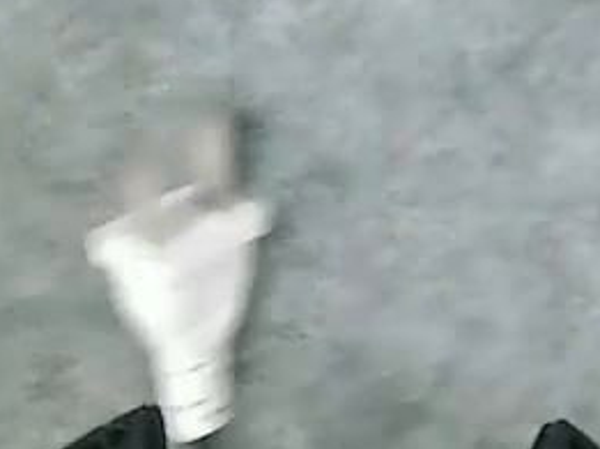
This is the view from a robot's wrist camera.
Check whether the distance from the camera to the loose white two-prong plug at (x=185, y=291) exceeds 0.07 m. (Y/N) Y.
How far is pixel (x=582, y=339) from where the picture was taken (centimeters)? 16.3 cm from the camera.
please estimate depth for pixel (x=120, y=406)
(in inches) Roughly 7.0 in.
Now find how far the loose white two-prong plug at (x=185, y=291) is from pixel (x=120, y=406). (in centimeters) Roughly 3.3 cm.
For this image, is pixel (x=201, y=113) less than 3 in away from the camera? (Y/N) N.
